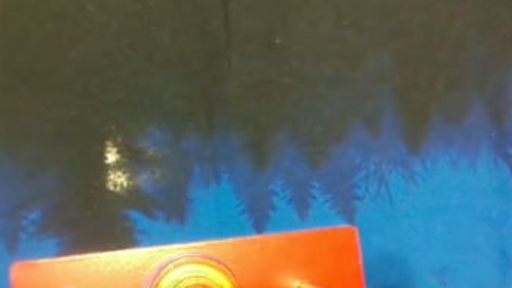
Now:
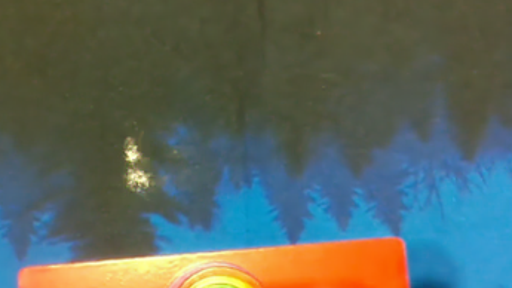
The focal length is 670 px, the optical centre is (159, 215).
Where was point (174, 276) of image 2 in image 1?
[152, 266]
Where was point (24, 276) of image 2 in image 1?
[15, 270]
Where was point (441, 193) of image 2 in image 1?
[391, 185]
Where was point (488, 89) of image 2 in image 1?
[431, 90]
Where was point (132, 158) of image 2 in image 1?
[112, 160]
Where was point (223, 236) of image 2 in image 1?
[196, 229]
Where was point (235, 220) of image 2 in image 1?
[206, 214]
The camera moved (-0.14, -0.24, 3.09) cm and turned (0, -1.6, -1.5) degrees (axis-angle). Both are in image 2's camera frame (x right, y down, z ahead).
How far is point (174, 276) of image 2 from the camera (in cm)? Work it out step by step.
In image 1: (152, 266)
Lens distortion: small
Without the rotation = (152, 266) rotated by (0, 1.6, 1.5) degrees = (169, 266)
Parallax in y = 266 - 276 = -10 px
Pixels from centre = 266 - 215 = 51 px
Depth = (focal length · move down - pixels from centre · move ahead) / parallax = (670 · (-0.24) - 51 · 3.09) / (-10) = (-160.8 - 157.59) / (-10) = -318.39 / (-10) = 31.8 cm
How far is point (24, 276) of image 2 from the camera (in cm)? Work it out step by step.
In image 1: (15, 270)
Lens distortion: small
Without the rotation = (15, 270) rotated by (0, 1.6, 1.5) degrees = (33, 266)
Parallax in y = 266 - 276 = -10 px
Pixels from centre = 266 - 215 = 51 px
Depth = (focal length · move down - pixels from centre · move ahead) / parallax = (670 · (-0.24) - 51 · 3.09) / (-10) = (-160.8 - 157.59) / (-10) = -318.39 / (-10) = 31.8 cm
